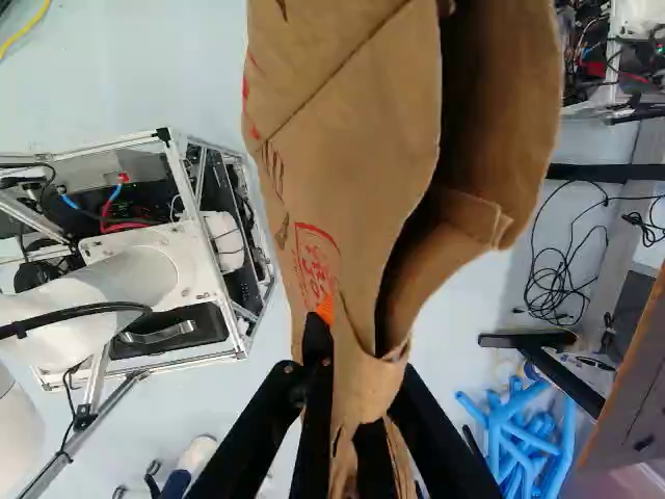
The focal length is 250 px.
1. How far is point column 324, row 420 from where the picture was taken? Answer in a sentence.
The image puts point column 324, row 420 at a depth of 10 cm.
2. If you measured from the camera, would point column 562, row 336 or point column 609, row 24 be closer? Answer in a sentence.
Comparing point column 562, row 336 and point column 609, row 24, the smaller distance from the camera belongs to point column 609, row 24.
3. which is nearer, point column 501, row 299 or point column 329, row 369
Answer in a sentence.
Of point column 501, row 299 and point column 329, row 369, the shallower in depth is point column 329, row 369.
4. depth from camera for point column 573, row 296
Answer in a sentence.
The range from the camera to point column 573, row 296 is 134 cm.
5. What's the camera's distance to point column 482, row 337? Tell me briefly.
Point column 482, row 337 sits 136 cm from the camera.
